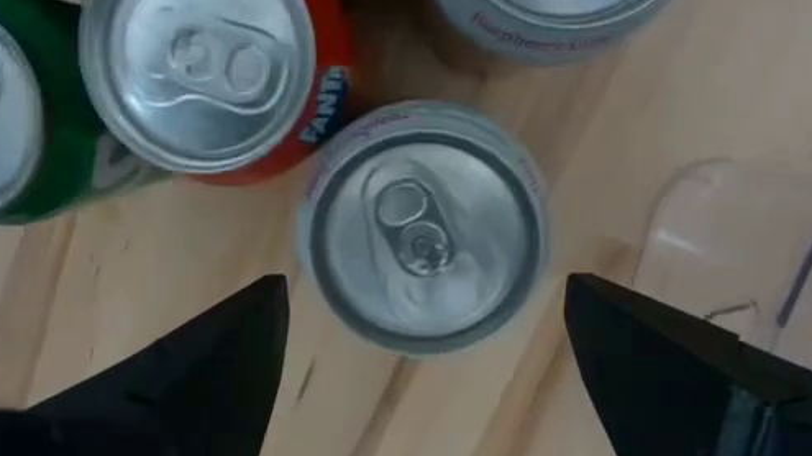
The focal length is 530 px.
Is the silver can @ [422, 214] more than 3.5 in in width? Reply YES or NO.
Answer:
NO
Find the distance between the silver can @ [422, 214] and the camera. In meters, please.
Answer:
0.121
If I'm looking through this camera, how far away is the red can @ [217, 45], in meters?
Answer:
0.117
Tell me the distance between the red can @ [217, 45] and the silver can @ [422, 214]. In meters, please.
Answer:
0.059
